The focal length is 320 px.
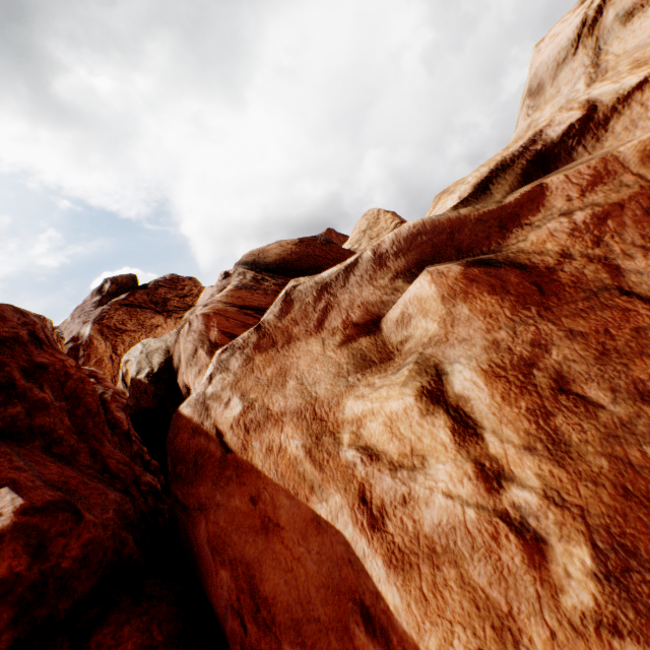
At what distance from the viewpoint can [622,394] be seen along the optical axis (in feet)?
10.5

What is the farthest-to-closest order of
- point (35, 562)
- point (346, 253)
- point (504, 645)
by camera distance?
point (346, 253) → point (35, 562) → point (504, 645)

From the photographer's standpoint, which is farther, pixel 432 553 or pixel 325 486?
pixel 325 486

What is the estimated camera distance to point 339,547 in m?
3.72

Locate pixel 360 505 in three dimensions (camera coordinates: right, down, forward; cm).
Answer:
(41, 208, 376)

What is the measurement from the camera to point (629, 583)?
2.54m

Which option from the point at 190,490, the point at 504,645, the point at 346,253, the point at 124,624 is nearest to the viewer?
the point at 504,645

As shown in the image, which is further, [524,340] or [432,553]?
[524,340]

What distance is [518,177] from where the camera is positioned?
488 cm

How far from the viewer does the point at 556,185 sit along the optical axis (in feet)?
13.9

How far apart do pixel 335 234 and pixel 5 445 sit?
235 feet

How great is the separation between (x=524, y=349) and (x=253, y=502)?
3941mm

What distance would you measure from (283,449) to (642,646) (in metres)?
3.67

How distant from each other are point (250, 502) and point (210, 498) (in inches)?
26.1

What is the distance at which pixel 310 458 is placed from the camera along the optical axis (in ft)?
14.0

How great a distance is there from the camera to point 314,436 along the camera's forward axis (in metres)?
4.48

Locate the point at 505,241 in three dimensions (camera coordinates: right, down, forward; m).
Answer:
(2.48, -1.15, 4.48)

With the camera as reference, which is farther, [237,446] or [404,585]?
[237,446]

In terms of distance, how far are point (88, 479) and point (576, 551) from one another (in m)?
6.00

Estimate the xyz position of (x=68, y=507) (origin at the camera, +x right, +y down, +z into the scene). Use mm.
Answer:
(-2854, 2029, 3617)

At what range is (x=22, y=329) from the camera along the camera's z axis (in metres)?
6.02

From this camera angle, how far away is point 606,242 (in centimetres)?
385

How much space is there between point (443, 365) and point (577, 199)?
266 cm
